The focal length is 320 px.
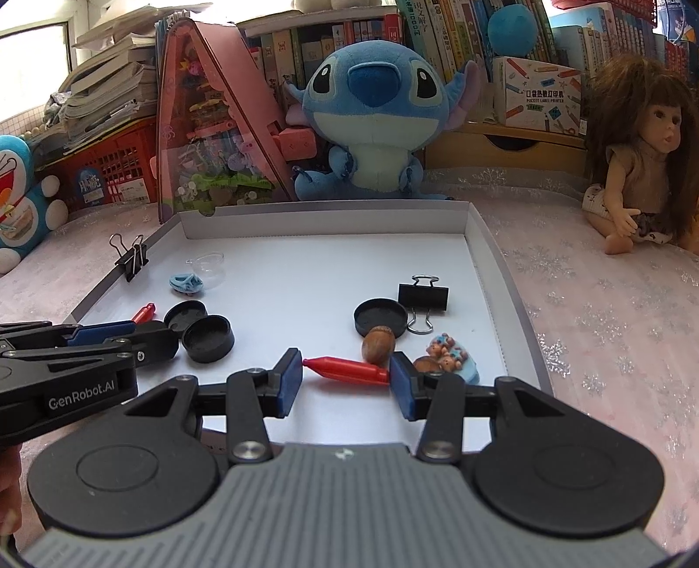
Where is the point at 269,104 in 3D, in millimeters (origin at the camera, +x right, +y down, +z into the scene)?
(-89, -204, 338)

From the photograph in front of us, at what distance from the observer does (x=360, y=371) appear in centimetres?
15.7

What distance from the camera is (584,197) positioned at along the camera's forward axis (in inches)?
12.13

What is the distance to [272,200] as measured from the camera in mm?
337

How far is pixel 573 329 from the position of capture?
0.597 ft

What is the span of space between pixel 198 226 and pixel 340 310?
0.641ft

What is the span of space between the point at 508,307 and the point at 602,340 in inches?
3.28

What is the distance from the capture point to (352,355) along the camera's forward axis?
0.18 m

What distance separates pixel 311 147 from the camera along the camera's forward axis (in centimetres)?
32.9

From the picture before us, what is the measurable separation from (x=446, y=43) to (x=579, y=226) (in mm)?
300

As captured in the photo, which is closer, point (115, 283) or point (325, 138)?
point (115, 283)

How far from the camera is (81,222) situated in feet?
1.37

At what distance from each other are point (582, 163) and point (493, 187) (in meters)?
0.15

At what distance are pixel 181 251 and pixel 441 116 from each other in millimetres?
294

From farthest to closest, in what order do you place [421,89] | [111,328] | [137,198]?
[137,198], [421,89], [111,328]

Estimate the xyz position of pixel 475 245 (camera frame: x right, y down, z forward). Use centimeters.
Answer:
(10.6, -2.6, 25.1)

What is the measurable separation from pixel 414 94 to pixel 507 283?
0.19 meters

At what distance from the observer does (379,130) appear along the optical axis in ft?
0.91

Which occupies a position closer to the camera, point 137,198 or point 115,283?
point 115,283

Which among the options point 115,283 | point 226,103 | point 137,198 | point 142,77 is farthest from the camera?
point 137,198

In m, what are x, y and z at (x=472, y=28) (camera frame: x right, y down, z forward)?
(0.174, -0.343, 0.324)

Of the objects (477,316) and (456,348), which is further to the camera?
(477,316)

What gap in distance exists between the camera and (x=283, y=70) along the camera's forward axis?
1.220ft
